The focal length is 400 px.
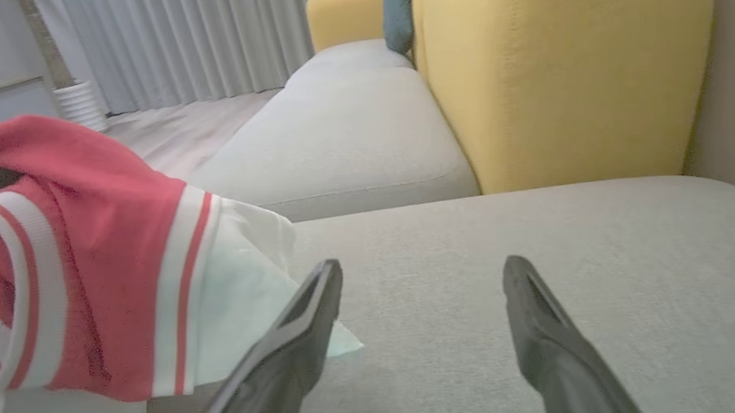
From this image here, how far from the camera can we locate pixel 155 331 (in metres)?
0.176

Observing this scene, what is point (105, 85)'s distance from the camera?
153.97 inches

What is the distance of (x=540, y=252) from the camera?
13.96 inches

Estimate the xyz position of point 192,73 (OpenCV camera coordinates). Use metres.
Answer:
(-1.532, -1.166, 3.838)

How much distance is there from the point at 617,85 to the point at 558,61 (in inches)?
3.61

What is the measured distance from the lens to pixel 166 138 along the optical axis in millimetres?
2819

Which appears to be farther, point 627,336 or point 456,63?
point 456,63

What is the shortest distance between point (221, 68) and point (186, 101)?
0.468 meters

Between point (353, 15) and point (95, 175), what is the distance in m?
2.863

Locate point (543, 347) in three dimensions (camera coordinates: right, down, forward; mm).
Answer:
(35, 28, 74)

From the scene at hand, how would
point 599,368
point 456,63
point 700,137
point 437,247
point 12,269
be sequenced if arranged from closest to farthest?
1. point 599,368
2. point 12,269
3. point 437,247
4. point 700,137
5. point 456,63

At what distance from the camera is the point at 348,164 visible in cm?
72.7

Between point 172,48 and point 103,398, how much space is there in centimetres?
414.0

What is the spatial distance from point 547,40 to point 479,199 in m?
0.225

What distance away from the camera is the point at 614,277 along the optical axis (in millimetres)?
306

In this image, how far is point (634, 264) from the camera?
0.315 meters

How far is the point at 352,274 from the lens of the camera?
0.372m

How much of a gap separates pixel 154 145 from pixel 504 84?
2.635 meters

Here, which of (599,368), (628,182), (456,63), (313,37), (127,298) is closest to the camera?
(599,368)

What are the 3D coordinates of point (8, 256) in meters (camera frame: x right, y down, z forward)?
(-0.123, 0.017, 0.148)

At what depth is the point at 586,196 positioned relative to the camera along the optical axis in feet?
1.461

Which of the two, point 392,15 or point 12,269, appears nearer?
point 12,269
